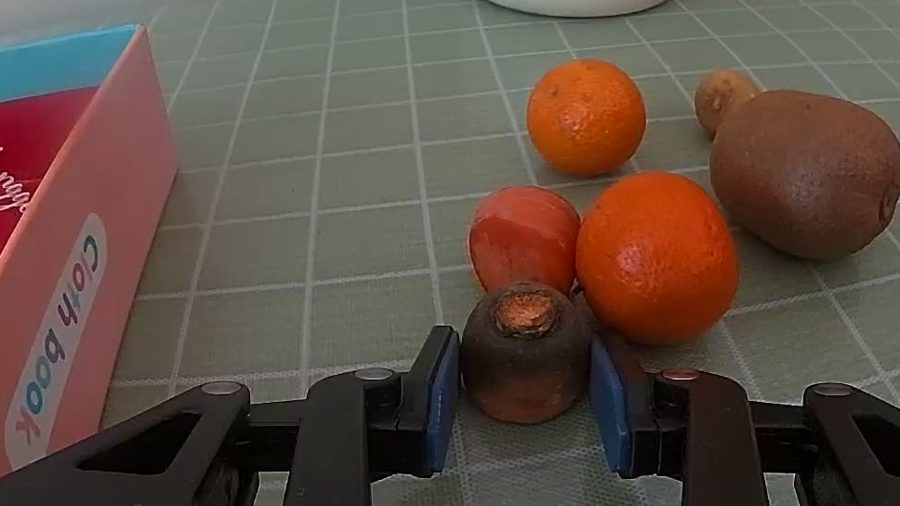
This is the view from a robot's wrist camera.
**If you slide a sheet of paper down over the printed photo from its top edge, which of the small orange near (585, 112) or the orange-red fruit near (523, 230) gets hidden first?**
The small orange

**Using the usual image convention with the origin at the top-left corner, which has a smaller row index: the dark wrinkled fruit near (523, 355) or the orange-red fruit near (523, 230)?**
The orange-red fruit

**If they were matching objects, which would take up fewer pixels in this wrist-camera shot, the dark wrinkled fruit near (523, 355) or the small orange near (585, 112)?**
The small orange

